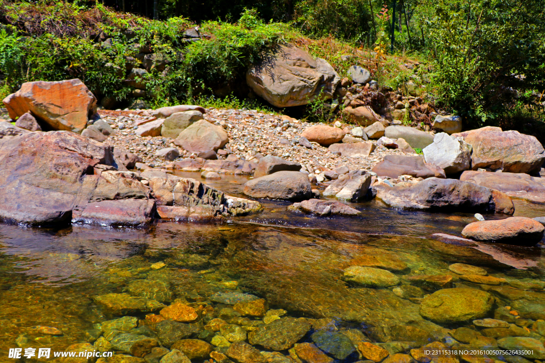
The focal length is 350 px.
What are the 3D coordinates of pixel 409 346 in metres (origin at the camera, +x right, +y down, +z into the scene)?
(0.81, 0.97, 2.07)

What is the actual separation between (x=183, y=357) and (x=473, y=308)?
6.47ft

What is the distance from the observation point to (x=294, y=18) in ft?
43.8

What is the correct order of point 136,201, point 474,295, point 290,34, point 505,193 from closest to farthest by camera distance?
1. point 474,295
2. point 136,201
3. point 505,193
4. point 290,34

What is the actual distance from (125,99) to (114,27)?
7.62ft

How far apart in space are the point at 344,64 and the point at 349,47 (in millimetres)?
1280

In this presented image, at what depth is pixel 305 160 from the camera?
798 cm

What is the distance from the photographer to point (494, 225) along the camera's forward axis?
402 centimetres

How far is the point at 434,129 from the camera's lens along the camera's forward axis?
10461 millimetres

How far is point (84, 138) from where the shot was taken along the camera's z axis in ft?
15.8

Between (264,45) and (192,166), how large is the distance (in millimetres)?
5074

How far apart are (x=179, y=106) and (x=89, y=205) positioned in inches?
214

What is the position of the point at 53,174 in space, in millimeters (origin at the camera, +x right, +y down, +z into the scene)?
(-2597, -88, 4172)

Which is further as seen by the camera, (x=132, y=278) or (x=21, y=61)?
(x=21, y=61)

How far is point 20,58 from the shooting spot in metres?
8.75

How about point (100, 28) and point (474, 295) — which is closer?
point (474, 295)

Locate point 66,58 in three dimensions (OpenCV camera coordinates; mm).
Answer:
(-5441, -3258, 9281)

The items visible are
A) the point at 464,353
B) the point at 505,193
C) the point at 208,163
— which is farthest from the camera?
the point at 208,163

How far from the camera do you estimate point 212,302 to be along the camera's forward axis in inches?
96.0

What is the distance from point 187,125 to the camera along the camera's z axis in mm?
8453

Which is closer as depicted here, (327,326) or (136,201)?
(327,326)

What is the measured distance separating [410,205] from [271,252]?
9.68 ft

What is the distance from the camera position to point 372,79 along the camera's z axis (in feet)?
37.3
